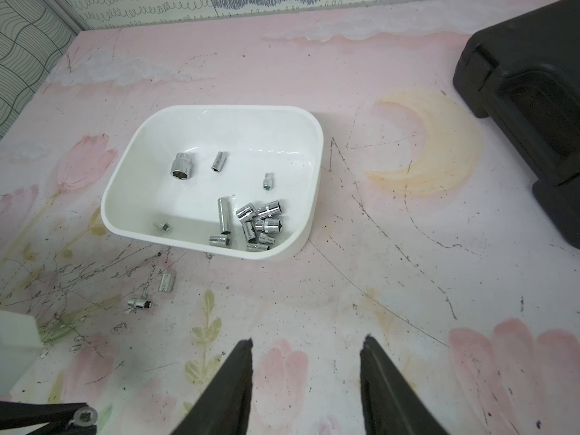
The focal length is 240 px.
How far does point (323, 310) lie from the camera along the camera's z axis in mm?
252

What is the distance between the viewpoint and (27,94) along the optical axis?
0.574 metres

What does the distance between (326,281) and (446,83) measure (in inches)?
11.57

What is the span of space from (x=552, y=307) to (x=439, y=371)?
0.370 ft

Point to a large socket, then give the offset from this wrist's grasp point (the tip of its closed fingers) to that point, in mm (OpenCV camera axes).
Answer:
[182,168], offset (-152, -113, 247)

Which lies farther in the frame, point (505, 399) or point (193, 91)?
point (193, 91)

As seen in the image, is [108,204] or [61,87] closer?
[108,204]

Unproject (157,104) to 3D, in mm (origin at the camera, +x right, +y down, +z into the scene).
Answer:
(-234, -187, 444)

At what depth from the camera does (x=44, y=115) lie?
1.697 feet

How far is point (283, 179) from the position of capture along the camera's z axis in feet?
1.045

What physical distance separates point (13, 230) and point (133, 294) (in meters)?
0.269

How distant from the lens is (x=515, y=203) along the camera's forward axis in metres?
0.241

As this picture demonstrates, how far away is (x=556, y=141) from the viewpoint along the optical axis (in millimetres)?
231

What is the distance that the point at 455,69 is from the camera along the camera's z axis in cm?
29.3

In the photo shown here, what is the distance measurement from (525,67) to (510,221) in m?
0.144

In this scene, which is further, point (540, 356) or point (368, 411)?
point (540, 356)

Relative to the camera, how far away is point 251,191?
32.4cm

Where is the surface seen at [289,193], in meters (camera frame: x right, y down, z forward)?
(0.000, -0.028, 0.308)
